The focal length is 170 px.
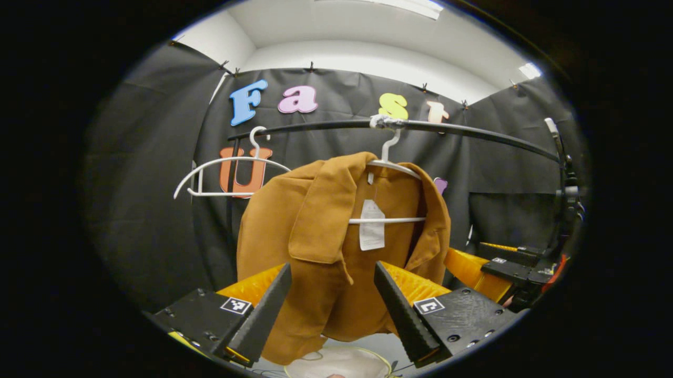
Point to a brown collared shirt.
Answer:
(315, 231)

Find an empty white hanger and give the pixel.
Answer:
(219, 160)

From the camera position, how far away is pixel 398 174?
0.253 metres

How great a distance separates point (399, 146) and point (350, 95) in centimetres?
42.2

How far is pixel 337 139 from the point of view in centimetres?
77.8

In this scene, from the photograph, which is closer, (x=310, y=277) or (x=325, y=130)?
(x=310, y=277)

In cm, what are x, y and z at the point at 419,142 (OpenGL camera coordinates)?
(44.8, 29.6, -77.5)

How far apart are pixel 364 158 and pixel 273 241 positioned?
0.157 meters

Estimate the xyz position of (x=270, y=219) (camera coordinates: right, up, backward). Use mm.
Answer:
(-72, -35, -175)

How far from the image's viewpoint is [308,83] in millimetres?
799

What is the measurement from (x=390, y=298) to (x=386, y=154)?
0.203 meters

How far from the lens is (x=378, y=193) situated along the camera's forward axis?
0.806ft

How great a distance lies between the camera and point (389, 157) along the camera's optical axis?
2.625 feet

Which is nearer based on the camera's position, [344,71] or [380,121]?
[380,121]

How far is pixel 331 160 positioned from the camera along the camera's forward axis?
19.9 centimetres

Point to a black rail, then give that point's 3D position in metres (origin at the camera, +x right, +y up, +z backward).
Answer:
(462, 131), at (0.186, 0.100, -0.177)

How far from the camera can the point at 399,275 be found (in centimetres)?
11.6

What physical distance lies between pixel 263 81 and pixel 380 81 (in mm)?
731

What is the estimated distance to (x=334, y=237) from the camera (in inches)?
6.81

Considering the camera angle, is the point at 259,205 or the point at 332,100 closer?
the point at 259,205
